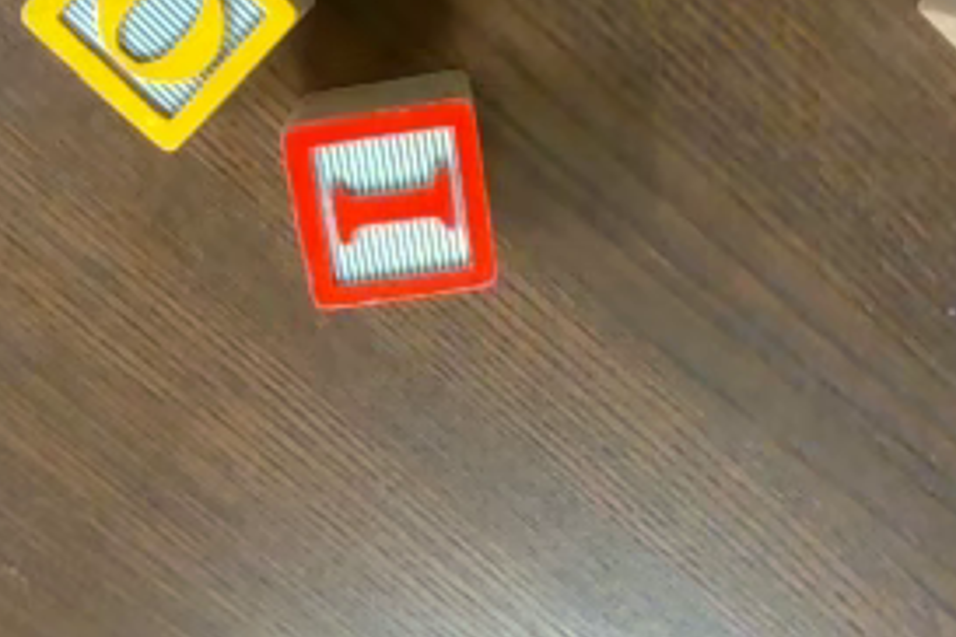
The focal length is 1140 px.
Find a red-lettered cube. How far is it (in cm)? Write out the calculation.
Pixel: (383, 138)
Edges: (295, 205), (482, 178)
Size in pixels = √((482 - 295)² + (205 - 178)²) = 189 px
Physical size ≈ 2.9 cm
Depth = focal length · physical size / size in pixels = 1140 · 2.9 / 189 = 17.5 cm
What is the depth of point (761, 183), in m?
0.201
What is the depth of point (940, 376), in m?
0.212
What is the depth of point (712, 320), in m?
0.211
